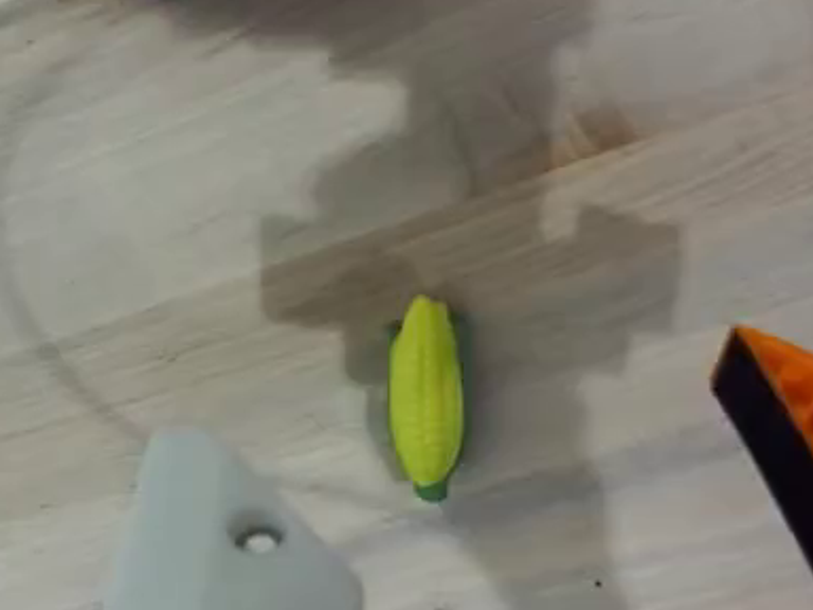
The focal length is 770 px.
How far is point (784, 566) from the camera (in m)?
0.378
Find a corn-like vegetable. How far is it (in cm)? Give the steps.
Position in the image: (424, 388)
Endpoints: (426, 297), (426, 500)
Size in the image = 500 - 297 = 203 px
Actual size ≈ 9.1 cm
Depth = focal length * actual size / size in the image = 770 * 9.1 / 203 = 34.5 cm
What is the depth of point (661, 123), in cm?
33.7
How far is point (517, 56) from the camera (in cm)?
33.3
